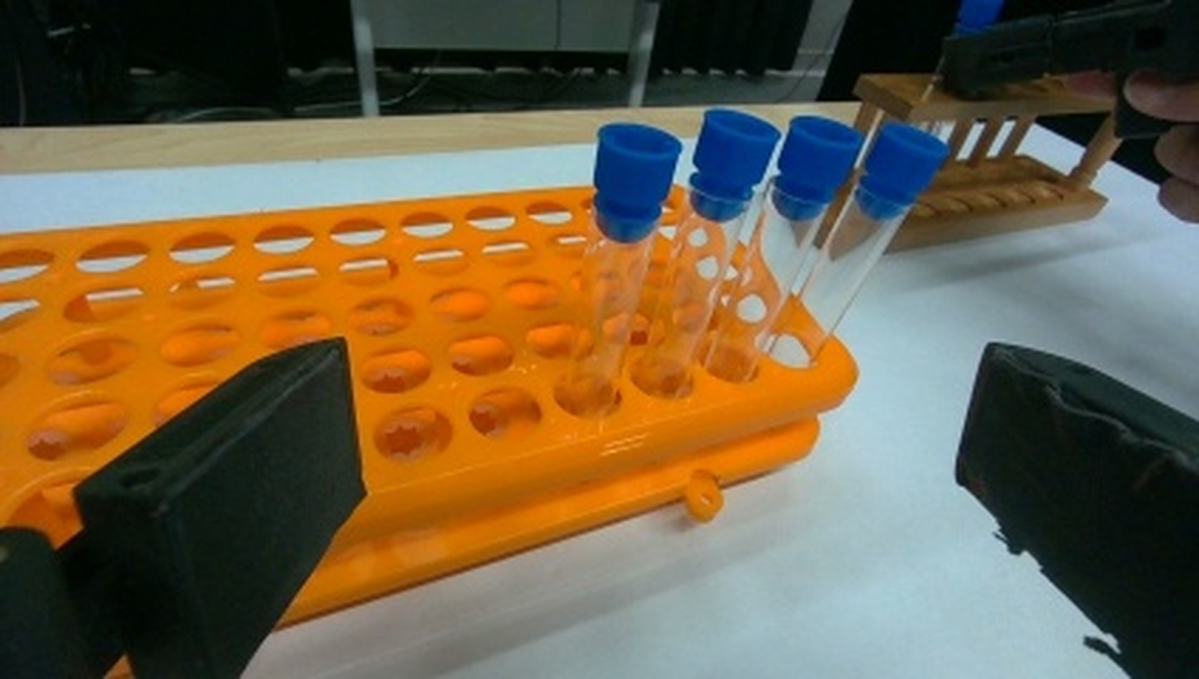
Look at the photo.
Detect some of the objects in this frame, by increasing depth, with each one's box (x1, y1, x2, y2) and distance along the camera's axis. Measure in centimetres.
1. test tube with blue cap: [554, 124, 682, 419], 11.4 cm
2. test tube with blue cap: [631, 110, 780, 399], 12.2 cm
3. test tube with blue cap: [704, 116, 862, 382], 13.0 cm
4. test tube with blue cap: [775, 122, 947, 365], 14.1 cm
5. orange test tube rack: [0, 187, 857, 622], 18.6 cm
6. wooden test tube rack: [854, 74, 1120, 252], 39.1 cm

